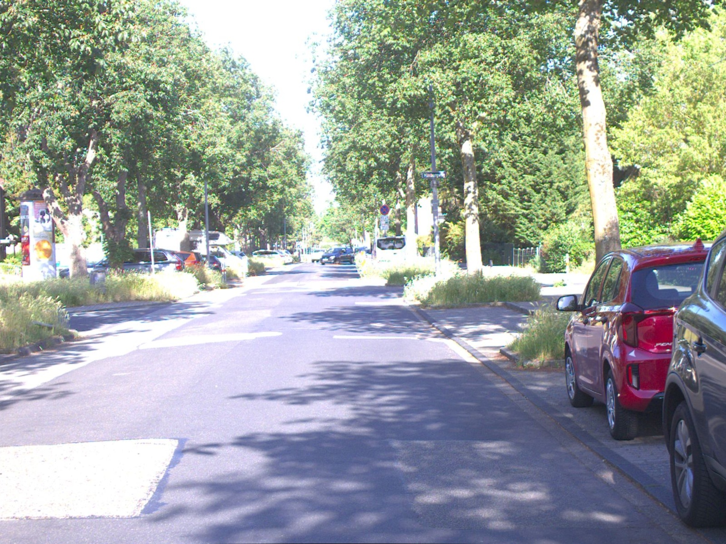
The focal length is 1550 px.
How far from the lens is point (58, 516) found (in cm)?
883

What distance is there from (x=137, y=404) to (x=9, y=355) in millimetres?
9845

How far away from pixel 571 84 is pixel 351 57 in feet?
19.6

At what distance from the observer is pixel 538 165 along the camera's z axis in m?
75.7

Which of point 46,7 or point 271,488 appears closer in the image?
point 271,488

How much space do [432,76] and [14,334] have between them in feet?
64.2

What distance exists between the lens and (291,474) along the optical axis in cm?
1049

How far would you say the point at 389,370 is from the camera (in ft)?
62.1

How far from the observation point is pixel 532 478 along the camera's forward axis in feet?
33.8

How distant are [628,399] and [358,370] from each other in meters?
7.60

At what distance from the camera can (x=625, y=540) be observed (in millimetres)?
8177

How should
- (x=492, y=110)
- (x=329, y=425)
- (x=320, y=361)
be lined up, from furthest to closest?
(x=492, y=110) > (x=320, y=361) > (x=329, y=425)

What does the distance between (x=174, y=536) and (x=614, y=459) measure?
412 cm

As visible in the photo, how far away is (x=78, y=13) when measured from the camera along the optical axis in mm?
25557

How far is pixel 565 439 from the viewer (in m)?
12.4

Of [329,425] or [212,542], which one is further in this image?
[329,425]

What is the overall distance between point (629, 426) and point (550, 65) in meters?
29.2

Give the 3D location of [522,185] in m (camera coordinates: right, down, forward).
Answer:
(7.75, -4.18, 75.70)

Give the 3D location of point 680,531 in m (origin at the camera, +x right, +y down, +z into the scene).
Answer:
(1.71, 1.39, 8.41)

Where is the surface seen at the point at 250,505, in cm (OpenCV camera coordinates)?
(-67, 137, 917)

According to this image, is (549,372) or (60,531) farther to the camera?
(549,372)

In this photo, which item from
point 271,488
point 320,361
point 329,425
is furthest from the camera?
point 320,361

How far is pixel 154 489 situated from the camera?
9.84 m
